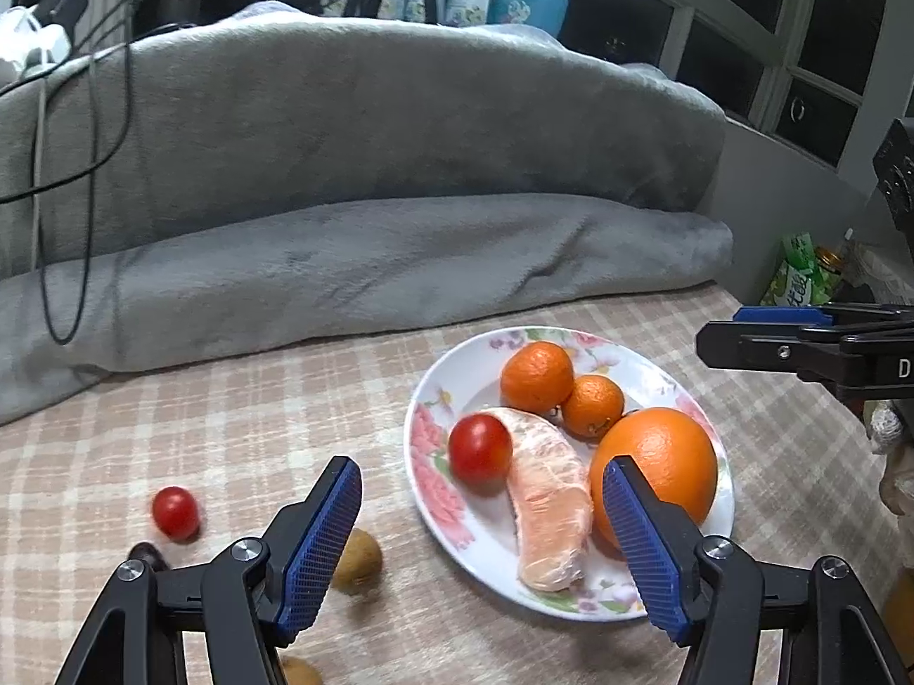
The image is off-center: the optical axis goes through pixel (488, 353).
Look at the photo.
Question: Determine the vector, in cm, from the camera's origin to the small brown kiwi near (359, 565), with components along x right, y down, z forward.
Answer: -5.0, 8.9, 15.6

